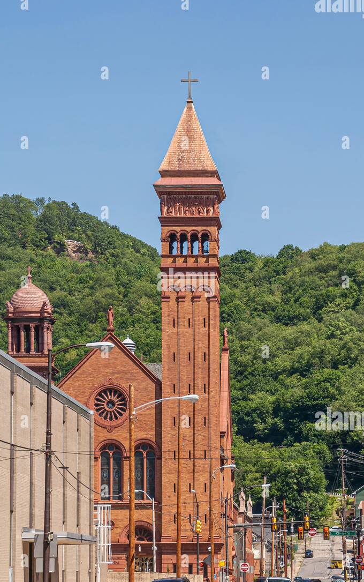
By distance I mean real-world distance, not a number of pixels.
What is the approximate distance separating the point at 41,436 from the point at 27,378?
11.2 ft

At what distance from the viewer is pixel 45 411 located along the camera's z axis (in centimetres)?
5298

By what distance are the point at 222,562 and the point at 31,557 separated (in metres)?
30.2

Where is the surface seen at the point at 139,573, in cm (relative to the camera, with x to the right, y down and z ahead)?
(-243, 1627, 6609)

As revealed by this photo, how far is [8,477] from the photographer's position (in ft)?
151

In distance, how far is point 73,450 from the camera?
5928 centimetres

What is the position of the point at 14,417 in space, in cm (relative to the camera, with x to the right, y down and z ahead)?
(-687, 520, 4714)

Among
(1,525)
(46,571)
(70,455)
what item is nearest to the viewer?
(46,571)

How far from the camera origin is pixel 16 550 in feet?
153

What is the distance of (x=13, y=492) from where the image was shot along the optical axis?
46.7m

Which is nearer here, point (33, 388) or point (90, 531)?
point (33, 388)

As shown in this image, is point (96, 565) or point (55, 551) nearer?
point (55, 551)

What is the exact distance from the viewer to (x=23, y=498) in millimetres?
48494

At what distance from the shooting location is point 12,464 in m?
46.6

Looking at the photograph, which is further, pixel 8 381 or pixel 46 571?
pixel 8 381

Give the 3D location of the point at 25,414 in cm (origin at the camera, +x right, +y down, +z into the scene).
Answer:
(-670, 528, 4911)

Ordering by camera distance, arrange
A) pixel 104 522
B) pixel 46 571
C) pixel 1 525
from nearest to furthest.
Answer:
pixel 46 571, pixel 1 525, pixel 104 522

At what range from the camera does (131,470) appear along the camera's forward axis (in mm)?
65993

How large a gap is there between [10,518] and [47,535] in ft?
41.6

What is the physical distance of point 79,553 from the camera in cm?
5883

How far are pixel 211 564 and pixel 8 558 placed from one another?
86.4ft

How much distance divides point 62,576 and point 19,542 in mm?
8136

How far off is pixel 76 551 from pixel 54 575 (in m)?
6.86
